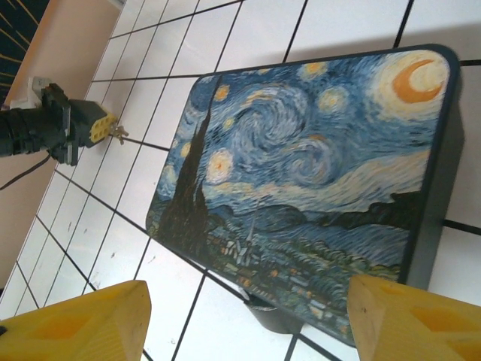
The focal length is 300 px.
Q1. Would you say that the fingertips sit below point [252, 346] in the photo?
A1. no

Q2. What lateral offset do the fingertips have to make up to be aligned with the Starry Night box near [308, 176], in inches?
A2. right by 1.2in

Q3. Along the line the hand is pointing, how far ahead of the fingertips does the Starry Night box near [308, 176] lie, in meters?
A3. 0.062m

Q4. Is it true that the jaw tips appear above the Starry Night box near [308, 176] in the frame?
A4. no

